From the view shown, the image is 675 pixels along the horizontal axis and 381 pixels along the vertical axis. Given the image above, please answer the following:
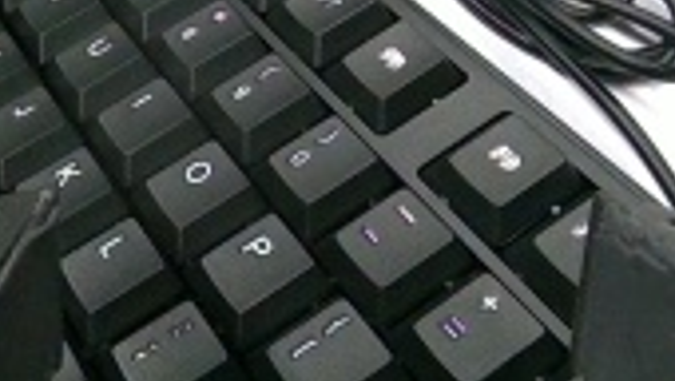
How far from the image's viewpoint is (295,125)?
151 millimetres

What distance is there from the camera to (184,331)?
0.420ft

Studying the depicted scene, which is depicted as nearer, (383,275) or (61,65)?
(383,275)

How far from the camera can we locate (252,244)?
0.443ft

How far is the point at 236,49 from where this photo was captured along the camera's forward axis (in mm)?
159

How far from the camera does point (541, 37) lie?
0.18 m

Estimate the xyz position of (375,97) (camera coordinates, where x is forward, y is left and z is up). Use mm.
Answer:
(149, -6, 16)

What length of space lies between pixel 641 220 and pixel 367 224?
0.174 ft

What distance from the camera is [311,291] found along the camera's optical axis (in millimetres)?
133

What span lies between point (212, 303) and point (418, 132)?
45 mm

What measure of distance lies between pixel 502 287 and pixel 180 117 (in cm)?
6.2

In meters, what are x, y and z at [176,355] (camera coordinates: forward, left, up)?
(0.126, 0.024, -0.024)

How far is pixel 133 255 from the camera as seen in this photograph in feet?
0.45

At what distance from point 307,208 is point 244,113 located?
0.02m

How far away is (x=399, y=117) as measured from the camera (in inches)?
5.93

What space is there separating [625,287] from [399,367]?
0.146ft

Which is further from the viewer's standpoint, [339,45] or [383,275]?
[339,45]

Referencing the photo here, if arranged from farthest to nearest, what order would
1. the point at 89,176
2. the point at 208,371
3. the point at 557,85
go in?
1. the point at 557,85
2. the point at 89,176
3. the point at 208,371

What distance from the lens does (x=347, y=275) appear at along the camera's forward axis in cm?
13.4

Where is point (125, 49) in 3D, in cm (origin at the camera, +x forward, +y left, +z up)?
(16.2, 4.1, 2.7)

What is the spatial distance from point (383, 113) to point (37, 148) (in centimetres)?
6.2

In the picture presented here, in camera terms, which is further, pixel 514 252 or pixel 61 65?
pixel 61 65

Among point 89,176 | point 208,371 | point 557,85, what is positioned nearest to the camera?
point 208,371
